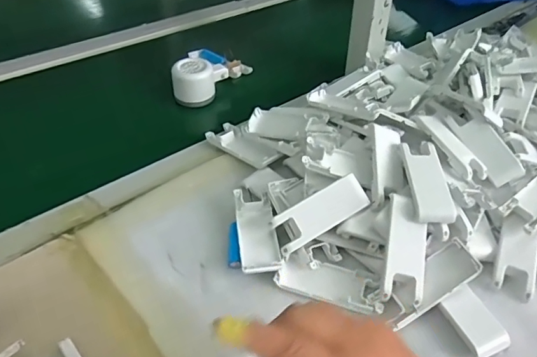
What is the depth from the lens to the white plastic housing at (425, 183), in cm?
48.8
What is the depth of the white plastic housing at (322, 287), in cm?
44.9
